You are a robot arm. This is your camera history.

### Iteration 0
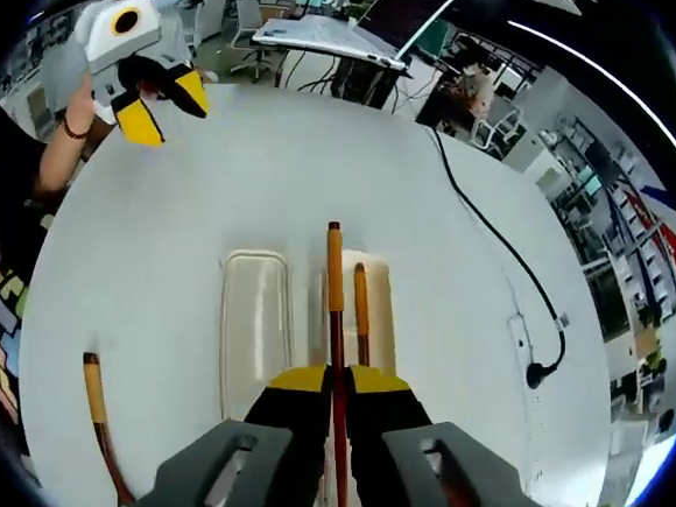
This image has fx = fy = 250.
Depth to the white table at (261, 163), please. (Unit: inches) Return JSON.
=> {"value_in": 10.1}
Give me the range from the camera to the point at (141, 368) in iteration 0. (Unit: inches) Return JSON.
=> {"value_in": 4.7}

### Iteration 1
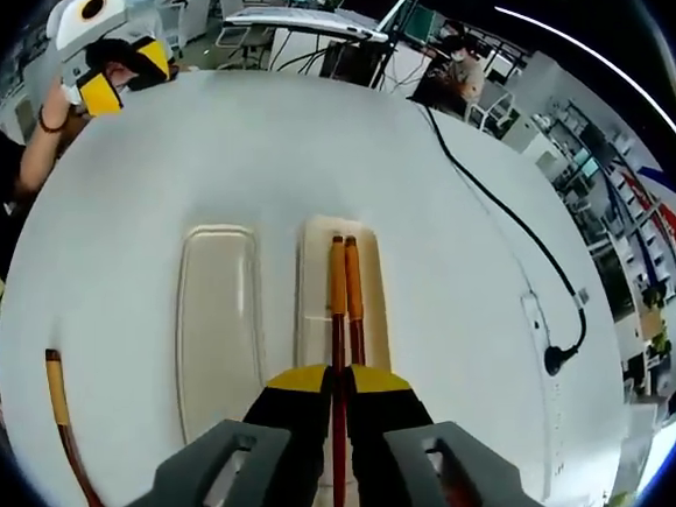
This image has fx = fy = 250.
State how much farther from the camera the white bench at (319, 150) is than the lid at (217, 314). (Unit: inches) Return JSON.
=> {"value_in": 4.3}

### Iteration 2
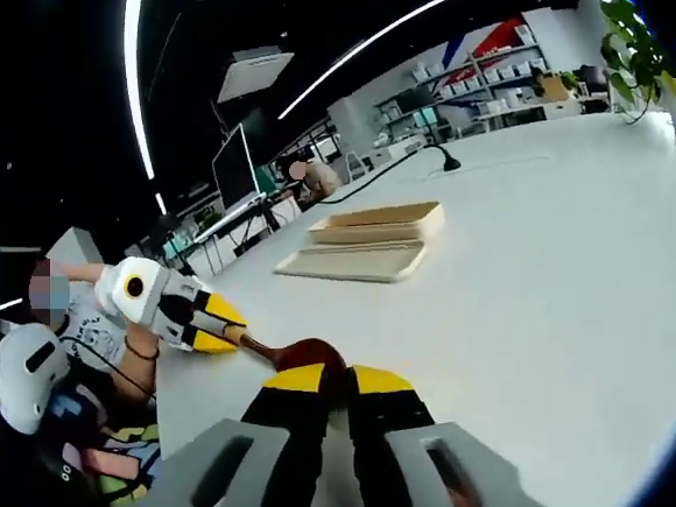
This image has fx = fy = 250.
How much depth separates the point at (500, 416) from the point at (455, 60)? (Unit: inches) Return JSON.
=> {"value_in": 124.6}
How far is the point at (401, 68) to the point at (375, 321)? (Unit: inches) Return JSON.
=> {"value_in": 221.7}
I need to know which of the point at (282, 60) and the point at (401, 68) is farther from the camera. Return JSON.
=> {"value": "point at (401, 68)"}

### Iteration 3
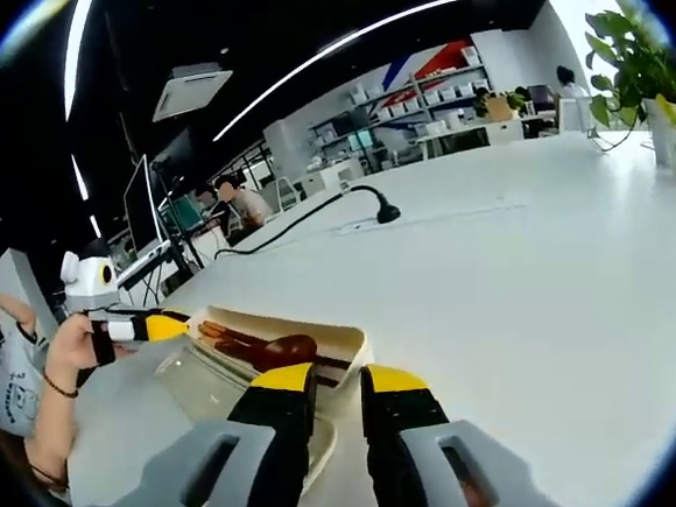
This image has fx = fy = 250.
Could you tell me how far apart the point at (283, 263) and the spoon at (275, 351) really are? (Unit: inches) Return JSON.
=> {"value_in": 9.4}
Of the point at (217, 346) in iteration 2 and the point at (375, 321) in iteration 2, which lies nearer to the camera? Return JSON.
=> {"value": "point at (375, 321) in iteration 2"}
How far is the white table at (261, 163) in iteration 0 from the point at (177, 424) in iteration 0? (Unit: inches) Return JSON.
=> {"value_in": 10.4}

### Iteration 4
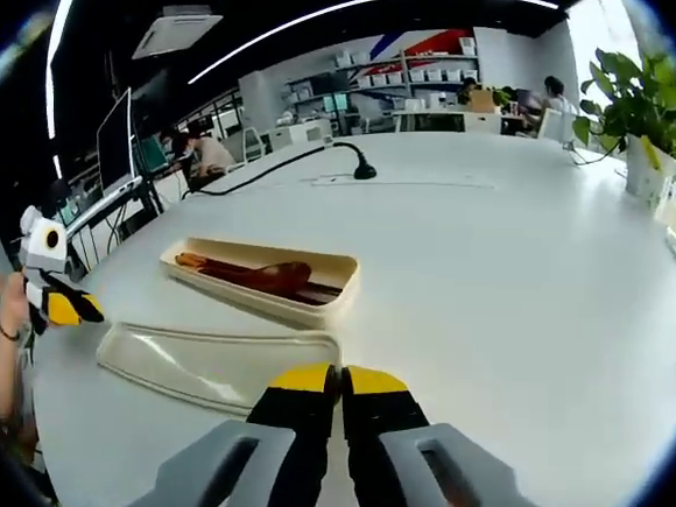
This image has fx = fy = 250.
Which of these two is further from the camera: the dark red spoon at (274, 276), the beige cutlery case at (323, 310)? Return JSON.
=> {"value": "dark red spoon"}
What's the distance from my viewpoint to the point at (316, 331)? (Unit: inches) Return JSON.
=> {"value_in": 5.6}
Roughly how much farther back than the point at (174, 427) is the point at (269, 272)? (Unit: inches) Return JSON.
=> {"value_in": 3.2}
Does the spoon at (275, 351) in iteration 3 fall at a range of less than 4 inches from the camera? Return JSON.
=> {"value": false}
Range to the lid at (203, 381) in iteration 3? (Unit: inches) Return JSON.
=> {"value_in": 6.9}
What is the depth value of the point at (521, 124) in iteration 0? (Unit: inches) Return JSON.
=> {"value_in": 86.8}
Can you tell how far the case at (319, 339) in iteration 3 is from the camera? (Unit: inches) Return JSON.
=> {"value_in": 6.4}
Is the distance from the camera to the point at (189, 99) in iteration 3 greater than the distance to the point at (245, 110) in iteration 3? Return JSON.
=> {"value": false}
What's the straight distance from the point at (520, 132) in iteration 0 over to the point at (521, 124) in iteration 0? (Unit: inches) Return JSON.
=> {"value_in": 5.4}
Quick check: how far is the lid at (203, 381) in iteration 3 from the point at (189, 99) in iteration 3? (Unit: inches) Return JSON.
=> {"value_in": 139.7}
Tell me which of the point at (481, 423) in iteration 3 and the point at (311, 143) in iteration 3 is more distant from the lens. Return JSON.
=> {"value": "point at (311, 143) in iteration 3"}
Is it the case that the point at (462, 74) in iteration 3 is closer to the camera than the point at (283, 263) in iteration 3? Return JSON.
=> {"value": false}
